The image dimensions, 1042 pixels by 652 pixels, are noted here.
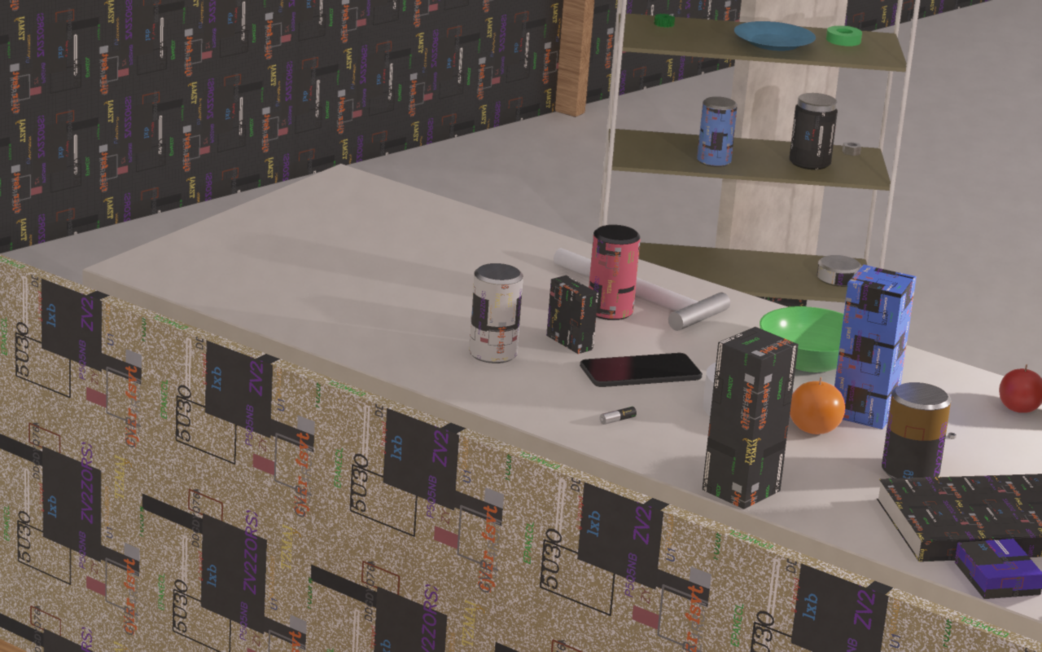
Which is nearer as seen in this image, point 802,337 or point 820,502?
point 820,502

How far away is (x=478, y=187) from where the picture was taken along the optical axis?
6110 mm

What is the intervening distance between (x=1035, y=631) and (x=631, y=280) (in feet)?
2.942

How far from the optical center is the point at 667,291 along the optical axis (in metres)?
3.696

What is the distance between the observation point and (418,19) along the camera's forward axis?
6.187 m

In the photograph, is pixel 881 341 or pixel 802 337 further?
pixel 802 337

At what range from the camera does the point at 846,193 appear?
20.490 ft

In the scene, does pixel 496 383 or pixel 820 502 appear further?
pixel 496 383

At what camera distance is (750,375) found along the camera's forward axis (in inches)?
121.85

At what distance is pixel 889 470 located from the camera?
10.693ft

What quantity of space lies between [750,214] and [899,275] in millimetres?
1907

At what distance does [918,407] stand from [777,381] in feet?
0.675

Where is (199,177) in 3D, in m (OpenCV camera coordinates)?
(-0.727, -0.336, 5.877)

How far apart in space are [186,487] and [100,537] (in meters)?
0.197

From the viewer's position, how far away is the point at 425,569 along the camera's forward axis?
3151mm

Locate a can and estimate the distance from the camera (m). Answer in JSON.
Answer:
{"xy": [916, 431], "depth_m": 3.219}

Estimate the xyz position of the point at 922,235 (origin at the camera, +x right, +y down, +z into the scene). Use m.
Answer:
(0.934, -0.211, 6.030)

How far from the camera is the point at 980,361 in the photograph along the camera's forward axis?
5397 millimetres
